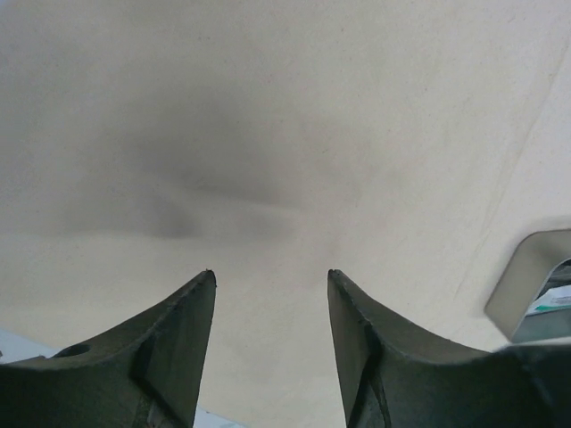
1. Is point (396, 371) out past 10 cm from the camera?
No
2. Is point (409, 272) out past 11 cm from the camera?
Yes
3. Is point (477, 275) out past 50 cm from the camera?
No
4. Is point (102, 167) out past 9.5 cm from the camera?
Yes
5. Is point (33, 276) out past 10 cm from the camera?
Yes
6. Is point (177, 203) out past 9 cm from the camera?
Yes
